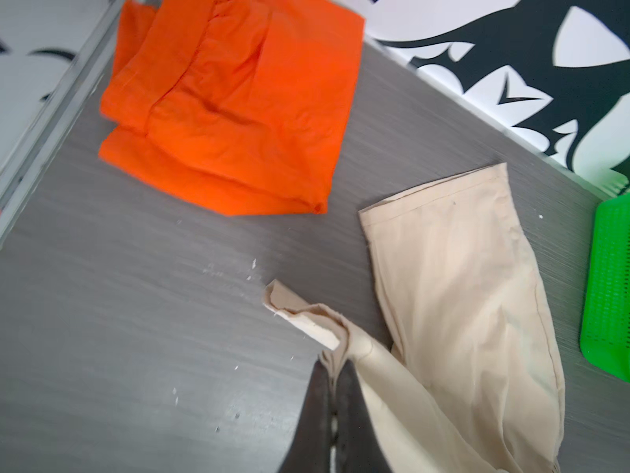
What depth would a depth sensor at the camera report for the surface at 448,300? around 0.418 m
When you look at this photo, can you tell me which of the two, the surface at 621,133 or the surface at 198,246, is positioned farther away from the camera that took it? the surface at 621,133
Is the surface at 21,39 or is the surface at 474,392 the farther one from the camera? the surface at 474,392
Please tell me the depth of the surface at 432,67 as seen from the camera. around 0.451 m
